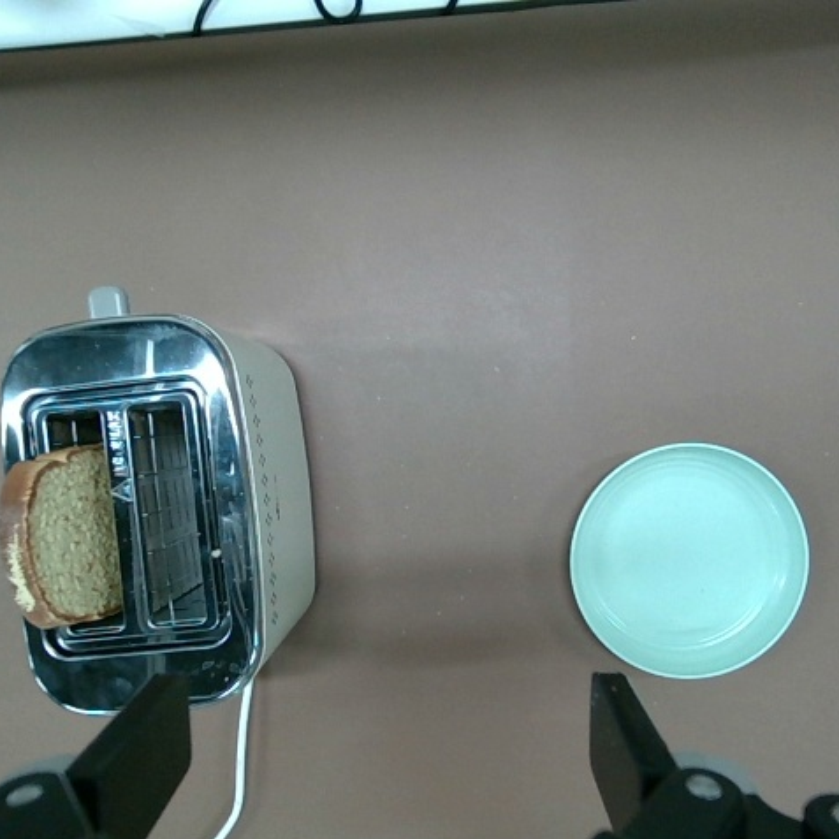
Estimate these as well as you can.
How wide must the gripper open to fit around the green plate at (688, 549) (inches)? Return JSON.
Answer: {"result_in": 7.8}
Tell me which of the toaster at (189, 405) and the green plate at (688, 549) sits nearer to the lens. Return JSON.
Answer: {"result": "toaster"}
